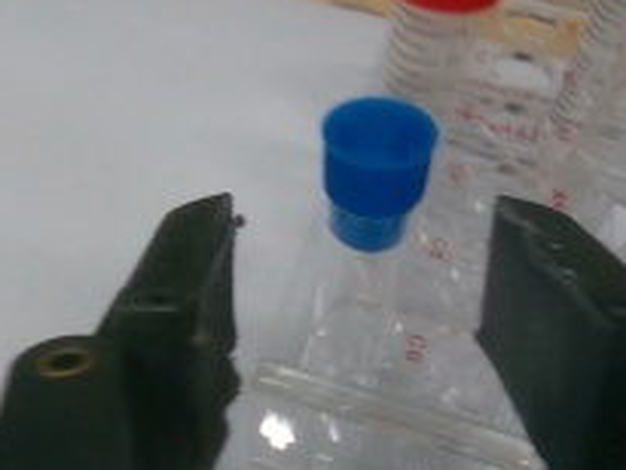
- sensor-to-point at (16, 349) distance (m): 0.19
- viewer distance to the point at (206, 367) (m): 0.08
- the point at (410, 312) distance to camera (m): 0.13
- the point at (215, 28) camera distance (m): 0.30
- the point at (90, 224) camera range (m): 0.23
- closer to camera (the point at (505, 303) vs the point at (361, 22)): point at (505, 303)
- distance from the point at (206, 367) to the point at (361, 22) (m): 0.26
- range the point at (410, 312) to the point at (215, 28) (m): 0.21
